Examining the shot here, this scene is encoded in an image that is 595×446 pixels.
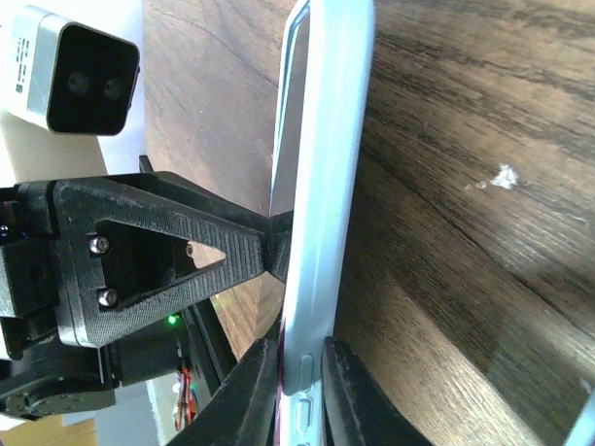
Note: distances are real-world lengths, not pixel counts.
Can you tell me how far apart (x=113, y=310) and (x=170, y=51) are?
0.842ft

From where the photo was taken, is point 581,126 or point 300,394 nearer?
point 581,126

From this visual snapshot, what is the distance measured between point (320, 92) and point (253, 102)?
0.401 feet

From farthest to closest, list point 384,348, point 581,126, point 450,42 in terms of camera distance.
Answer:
point 384,348
point 450,42
point 581,126

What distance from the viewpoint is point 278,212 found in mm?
160

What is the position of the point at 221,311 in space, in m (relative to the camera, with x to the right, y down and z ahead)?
(-0.056, 0.065, 0.279)

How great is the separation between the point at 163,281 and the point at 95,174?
6.2 cm

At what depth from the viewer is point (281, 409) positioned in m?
0.091

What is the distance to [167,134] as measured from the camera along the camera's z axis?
36.8 centimetres

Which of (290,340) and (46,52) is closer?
(290,340)

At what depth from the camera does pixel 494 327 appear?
0.086 meters

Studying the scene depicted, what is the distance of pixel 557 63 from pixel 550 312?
47mm

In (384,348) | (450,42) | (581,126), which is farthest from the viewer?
(384,348)

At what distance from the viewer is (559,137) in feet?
0.231

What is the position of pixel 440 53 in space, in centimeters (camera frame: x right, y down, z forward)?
(3.4, -4.1, 9.1)

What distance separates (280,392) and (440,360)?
0.145ft

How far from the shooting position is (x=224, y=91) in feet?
0.724

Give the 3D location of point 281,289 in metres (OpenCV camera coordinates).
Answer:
(-0.008, 0.032, 0.183)

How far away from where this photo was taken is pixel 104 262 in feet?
0.475

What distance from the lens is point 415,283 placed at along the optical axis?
0.106 m

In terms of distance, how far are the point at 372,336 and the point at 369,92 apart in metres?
0.078

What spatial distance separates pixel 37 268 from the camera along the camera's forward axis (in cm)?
13.8

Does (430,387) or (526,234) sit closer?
(526,234)
